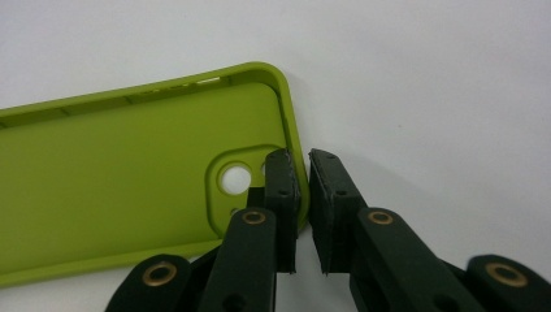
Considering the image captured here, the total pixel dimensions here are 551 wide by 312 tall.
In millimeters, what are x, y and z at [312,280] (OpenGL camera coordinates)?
(14, -46, -103)

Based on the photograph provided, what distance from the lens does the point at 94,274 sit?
10.7 centimetres

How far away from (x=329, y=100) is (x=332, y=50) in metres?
0.030

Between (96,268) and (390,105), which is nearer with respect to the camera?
(96,268)

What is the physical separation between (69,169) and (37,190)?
1.5 centimetres

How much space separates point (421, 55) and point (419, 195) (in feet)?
0.230

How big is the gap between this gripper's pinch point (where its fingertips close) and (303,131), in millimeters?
22

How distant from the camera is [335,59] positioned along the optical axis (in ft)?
0.454

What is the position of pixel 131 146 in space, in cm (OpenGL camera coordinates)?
(-5.6, 0.4, -11.0)

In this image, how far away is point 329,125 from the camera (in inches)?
4.94

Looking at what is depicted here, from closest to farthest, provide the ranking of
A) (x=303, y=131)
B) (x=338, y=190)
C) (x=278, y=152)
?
(x=338, y=190)
(x=278, y=152)
(x=303, y=131)

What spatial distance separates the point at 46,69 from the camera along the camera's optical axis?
0.496ft

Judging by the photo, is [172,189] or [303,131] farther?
[303,131]

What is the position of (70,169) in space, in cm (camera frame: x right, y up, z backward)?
(-9.0, -0.6, -12.4)

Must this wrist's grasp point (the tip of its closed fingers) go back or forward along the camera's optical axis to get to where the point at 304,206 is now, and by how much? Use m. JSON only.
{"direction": "back", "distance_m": 0.022}

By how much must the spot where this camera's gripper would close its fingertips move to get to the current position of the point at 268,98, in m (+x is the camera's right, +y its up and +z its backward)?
(-0.012, 0.032, -0.015)

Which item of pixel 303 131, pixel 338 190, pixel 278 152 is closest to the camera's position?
pixel 338 190

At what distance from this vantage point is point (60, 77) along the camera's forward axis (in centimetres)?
14.8

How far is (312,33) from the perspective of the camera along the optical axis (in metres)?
0.146

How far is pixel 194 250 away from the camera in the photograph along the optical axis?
91mm

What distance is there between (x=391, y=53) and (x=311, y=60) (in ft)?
0.129

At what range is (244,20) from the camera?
0.501 feet

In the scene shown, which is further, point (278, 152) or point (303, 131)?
point (303, 131)

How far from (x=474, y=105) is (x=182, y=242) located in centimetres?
13.3

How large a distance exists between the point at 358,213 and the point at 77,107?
0.118 metres

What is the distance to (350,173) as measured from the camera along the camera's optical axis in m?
0.117

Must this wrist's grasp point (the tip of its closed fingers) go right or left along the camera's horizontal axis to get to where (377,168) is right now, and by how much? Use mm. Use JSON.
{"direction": "right", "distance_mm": 34}
